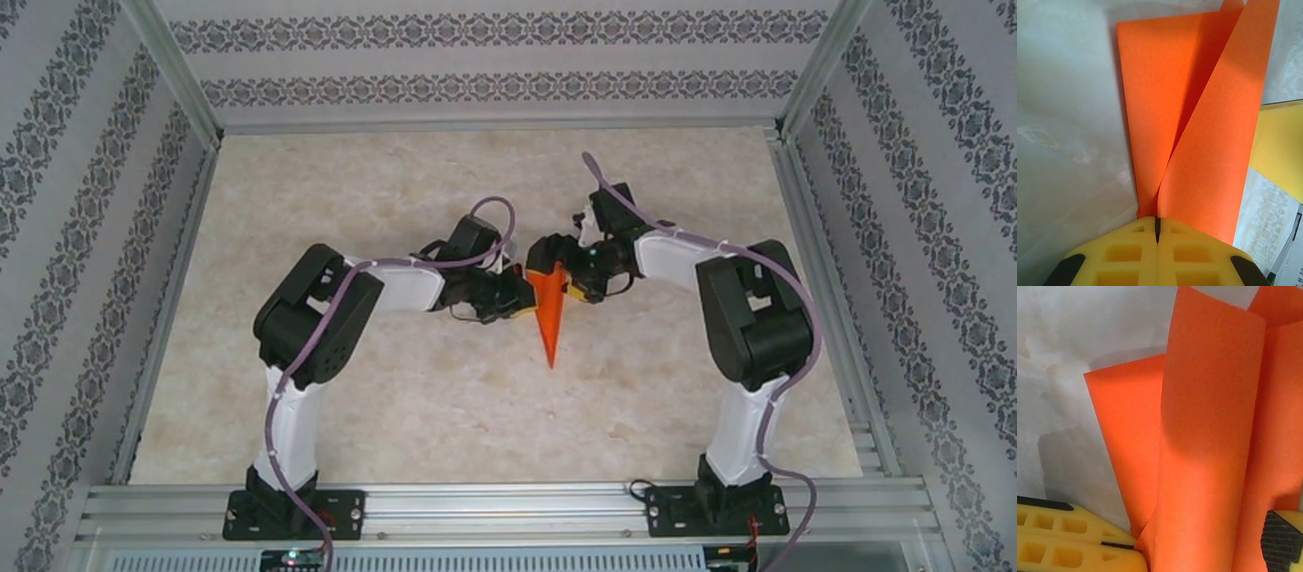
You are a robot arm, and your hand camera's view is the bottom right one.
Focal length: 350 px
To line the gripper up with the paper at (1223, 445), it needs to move 2.5cm right.
